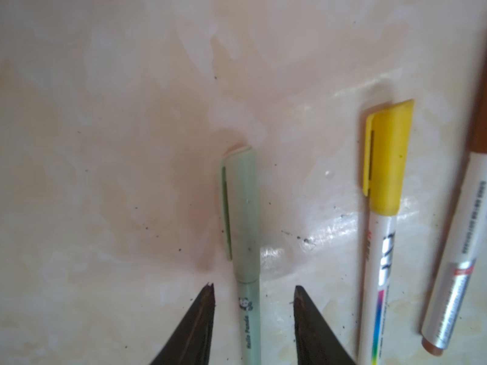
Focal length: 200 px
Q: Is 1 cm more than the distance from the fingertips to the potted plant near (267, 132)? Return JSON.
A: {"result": null}
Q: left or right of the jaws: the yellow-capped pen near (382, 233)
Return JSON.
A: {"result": "right"}
